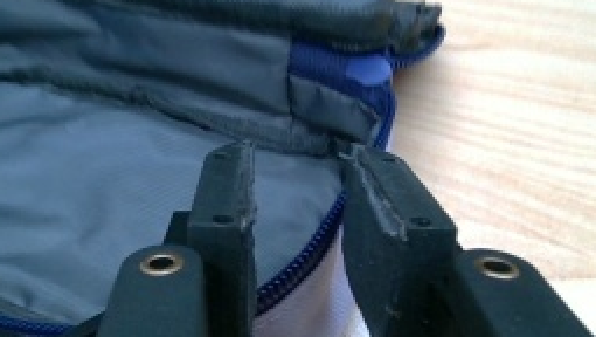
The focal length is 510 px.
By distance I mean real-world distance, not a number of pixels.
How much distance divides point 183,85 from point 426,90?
0.313 feet

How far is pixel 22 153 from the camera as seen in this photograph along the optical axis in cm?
17.6

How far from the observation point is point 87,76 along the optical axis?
0.195m

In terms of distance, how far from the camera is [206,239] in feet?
0.241

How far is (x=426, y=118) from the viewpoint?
195 millimetres

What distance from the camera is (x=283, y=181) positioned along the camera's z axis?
16.4 cm

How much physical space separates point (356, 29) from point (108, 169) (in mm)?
93

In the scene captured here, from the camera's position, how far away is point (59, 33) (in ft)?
0.631

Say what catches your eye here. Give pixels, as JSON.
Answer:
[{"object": "zipper", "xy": [314, 242]}]

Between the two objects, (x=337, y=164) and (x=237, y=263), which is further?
(x=337, y=164)

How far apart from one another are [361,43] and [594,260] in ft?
0.304

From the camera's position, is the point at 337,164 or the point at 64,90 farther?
the point at 64,90

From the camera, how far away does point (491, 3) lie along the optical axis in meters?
0.247

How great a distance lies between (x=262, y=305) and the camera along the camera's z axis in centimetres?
8.9

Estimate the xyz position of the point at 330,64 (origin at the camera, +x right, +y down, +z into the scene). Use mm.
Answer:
(9, -31, 153)

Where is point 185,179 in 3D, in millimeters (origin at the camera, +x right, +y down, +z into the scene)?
(-37, 3, 165)

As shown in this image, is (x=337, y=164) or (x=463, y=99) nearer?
(x=337, y=164)

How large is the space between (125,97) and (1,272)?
80 mm
